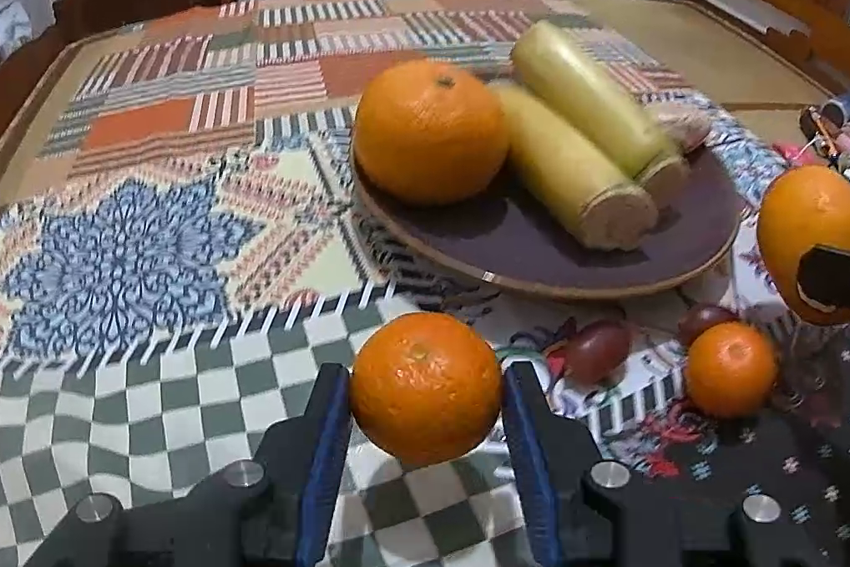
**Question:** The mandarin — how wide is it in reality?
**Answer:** ~3.5cm

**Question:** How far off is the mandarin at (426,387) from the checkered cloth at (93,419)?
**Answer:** ~13.1cm

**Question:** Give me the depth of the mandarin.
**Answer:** ~10.6cm

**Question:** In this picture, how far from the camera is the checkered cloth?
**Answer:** ~14.8cm

